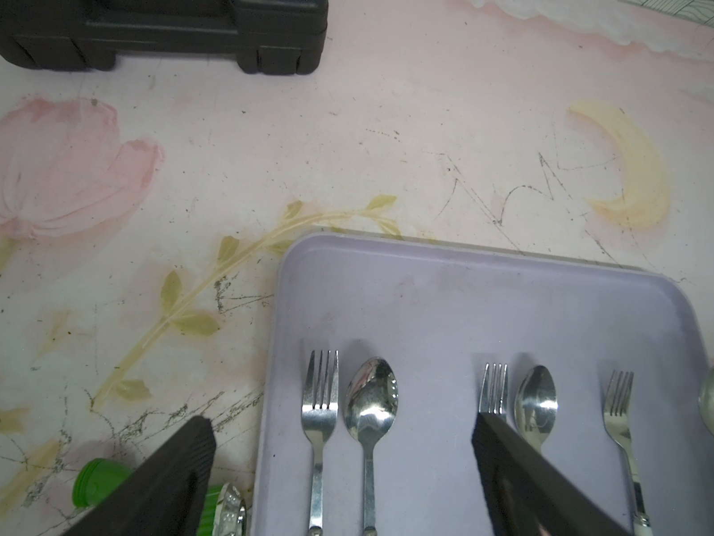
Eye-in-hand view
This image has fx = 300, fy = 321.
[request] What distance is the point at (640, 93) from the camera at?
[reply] 15.5 inches
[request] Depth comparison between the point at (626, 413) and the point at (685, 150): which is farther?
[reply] The point at (685, 150)
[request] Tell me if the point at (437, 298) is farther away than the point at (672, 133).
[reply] No
